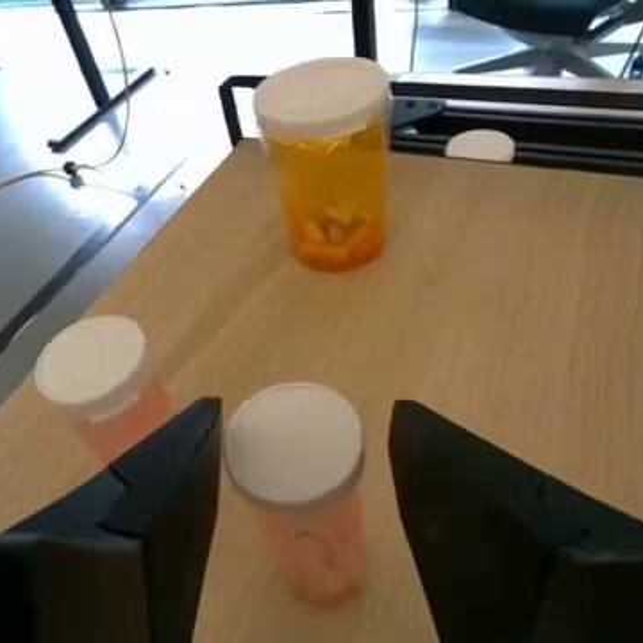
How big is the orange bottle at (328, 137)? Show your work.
Physical size ~ 7.6 cm
Edges: (314, 59), (352, 268)
Size in the image = sqrt((352 - 314)**2 + (268 - 59)**2) = 212 px
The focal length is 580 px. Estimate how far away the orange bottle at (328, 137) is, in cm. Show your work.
Distance = focal length * physical size / size in the image = 580 * 7.6 / 212 = 20.8 cm
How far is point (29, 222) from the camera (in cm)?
234.3
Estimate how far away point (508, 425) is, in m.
0.167
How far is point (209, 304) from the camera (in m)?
0.227
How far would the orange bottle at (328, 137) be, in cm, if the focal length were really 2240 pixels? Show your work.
Distance = focal length * physical size / size in the image = 2240 * 7.6 / 212 = 80.3 cm
